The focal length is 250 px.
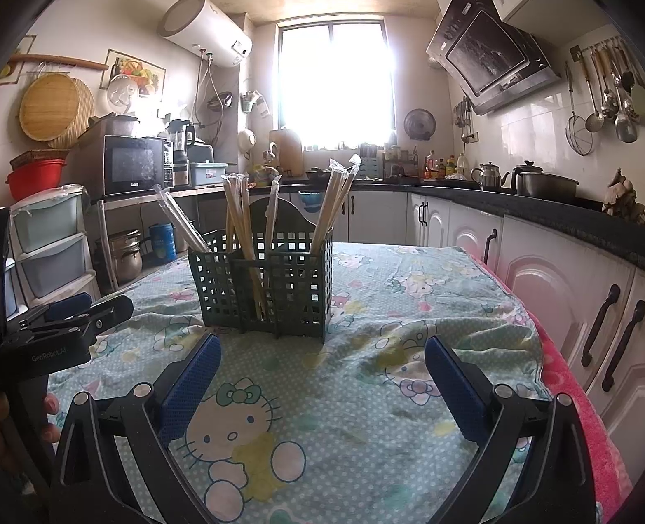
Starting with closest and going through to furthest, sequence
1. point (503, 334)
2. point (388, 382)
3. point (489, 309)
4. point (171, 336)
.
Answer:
point (388, 382) → point (503, 334) → point (171, 336) → point (489, 309)

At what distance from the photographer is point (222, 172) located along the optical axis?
1.692 meters

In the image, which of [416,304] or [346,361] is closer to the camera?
[346,361]

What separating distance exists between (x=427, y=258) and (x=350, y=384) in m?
0.458

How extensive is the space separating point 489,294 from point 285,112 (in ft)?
8.120

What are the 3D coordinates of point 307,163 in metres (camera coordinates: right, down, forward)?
(-0.138, -0.911, 2.228)

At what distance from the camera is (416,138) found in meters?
1.963

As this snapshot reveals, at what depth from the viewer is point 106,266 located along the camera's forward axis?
29.32 inches

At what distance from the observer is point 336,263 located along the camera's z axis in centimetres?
56.2

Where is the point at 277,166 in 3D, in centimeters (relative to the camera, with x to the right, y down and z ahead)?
(-39.1, -84.3, 209.7)

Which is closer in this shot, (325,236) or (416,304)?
(325,236)

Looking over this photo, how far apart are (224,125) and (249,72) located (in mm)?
684

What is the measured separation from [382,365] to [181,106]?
2.147 metres

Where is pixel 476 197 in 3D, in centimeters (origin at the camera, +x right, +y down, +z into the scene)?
(41.7, -17.7, 58.1)

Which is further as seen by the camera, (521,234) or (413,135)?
(413,135)

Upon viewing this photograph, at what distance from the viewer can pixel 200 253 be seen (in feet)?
0.948

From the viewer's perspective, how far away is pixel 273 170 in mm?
2062

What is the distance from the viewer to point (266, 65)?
1.948 meters

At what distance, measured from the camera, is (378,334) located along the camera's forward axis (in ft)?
0.946

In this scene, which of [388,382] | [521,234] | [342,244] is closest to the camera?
[388,382]

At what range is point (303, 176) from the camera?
221.7cm

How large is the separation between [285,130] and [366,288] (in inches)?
85.23

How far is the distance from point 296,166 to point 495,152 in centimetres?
165.6
